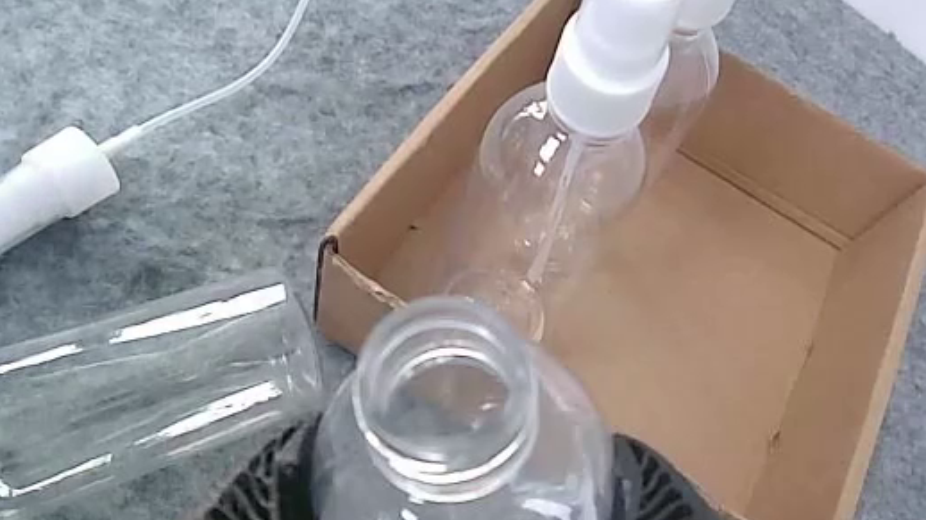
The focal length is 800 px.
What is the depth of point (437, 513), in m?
0.113
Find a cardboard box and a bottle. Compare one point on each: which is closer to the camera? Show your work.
Cardboard box: at (732, 333), depth ≈ 29.9 cm
Bottle: at (9, 431), depth ≈ 21.8 cm
Depths: 21.8 < 29.9
Closer to the camera: bottle
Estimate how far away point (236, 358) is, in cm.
24.6
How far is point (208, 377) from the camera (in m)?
0.241
